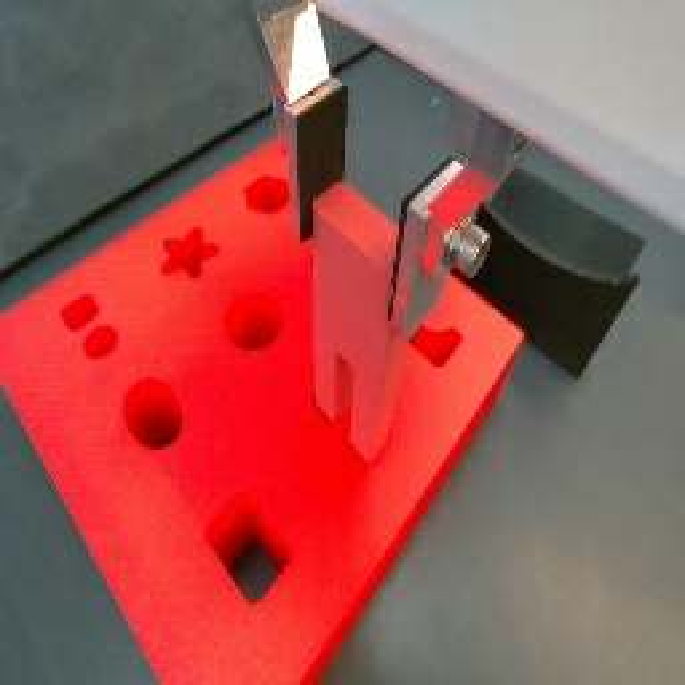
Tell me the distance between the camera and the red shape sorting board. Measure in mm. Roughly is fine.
224 mm, roughly.
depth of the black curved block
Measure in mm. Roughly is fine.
Close to 274 mm.
